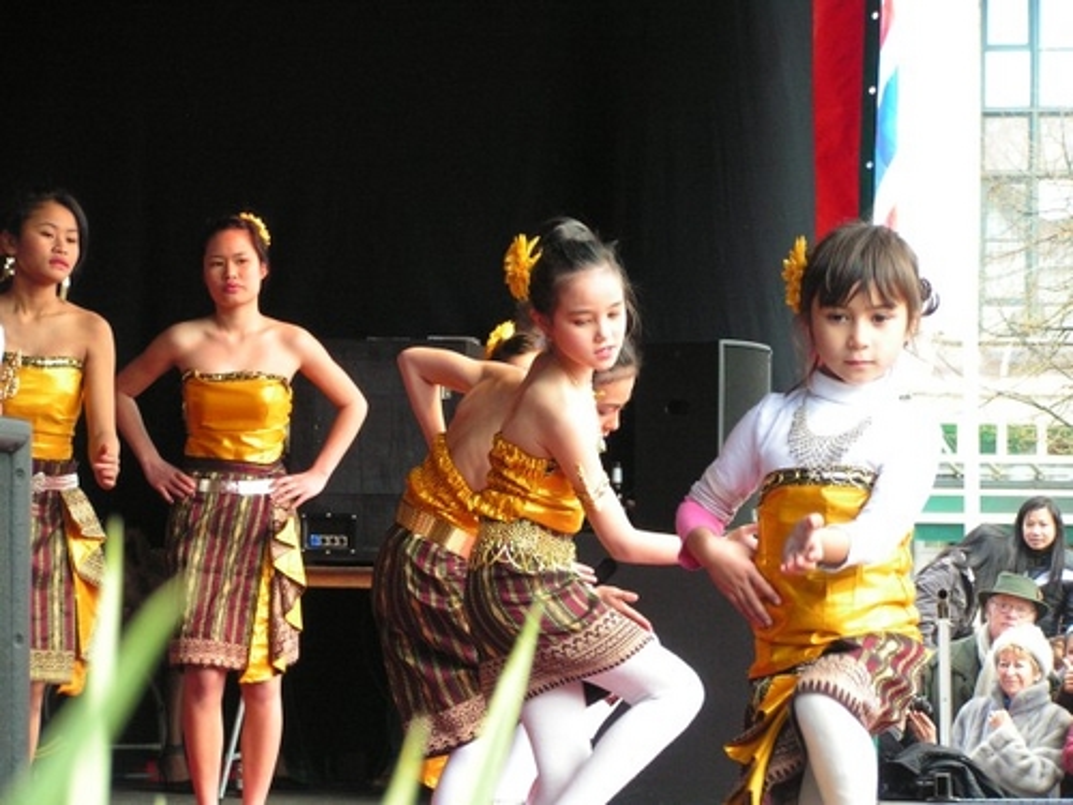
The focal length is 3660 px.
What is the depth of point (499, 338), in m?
6.430
